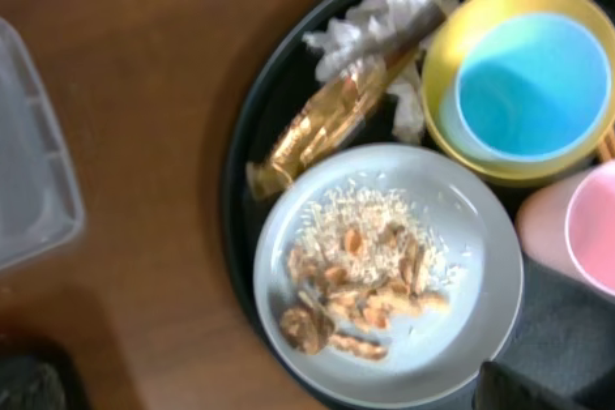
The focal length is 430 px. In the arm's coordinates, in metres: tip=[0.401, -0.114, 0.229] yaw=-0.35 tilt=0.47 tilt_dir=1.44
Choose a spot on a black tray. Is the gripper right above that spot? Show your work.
Black tray: at (594, 347)
Spot straight below the gripper: (304, 282)
Error right in the image: about 0.211 m
Error up in the image: about -0.043 m
Image right, in the arm's axes = (cos(yaw), sin(yaw)) = (cos(-0.35), sin(-0.35)) = (0.939, -0.343)
Image up, in the arm's axes = (-sin(yaw), cos(yaw)) = (0.343, 0.939)
Move = error right * image right + error up * image up = 0.211 * (0.939, -0.343) + (-0.043) * (0.343, 0.939) = (0.183, -0.113) m
Goal = tip + move = (0.401, -0.114) + (0.183, -0.113) = (0.584, -0.227) m
Length of the move = sqrt(0.183^2 + (-0.113)^2) = 0.215 m
Lined up (within 0.02 m)? 0.215 >= 0.02, so no
